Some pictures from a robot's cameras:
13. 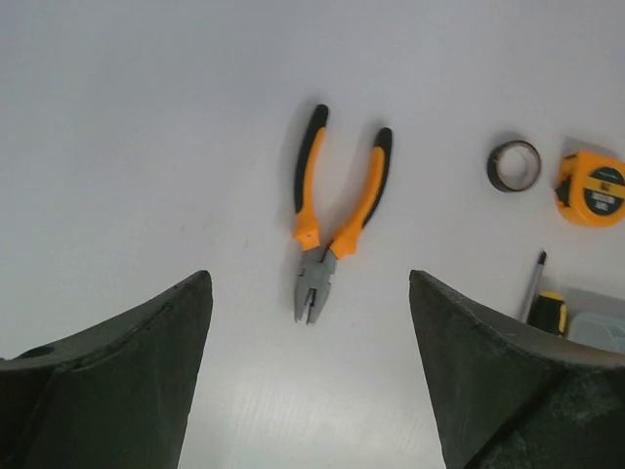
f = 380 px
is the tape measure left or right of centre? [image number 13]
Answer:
right
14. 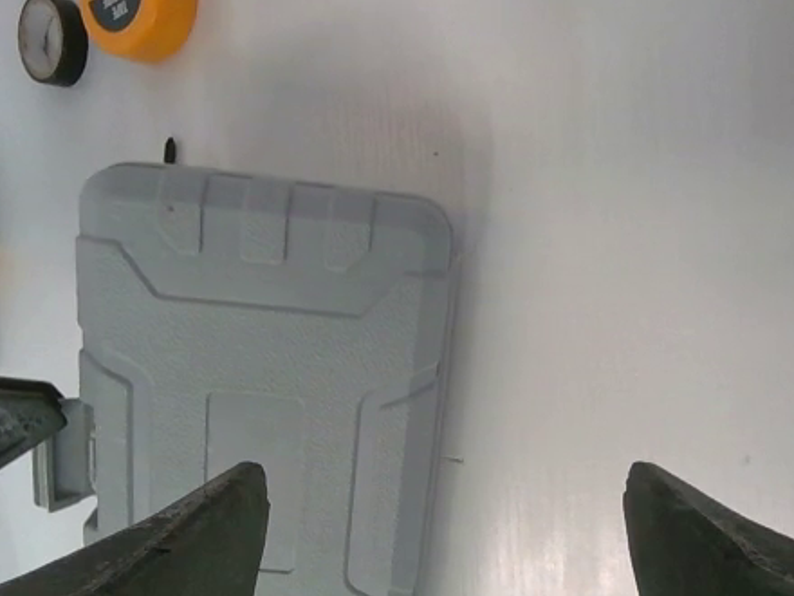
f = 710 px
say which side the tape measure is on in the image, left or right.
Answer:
left
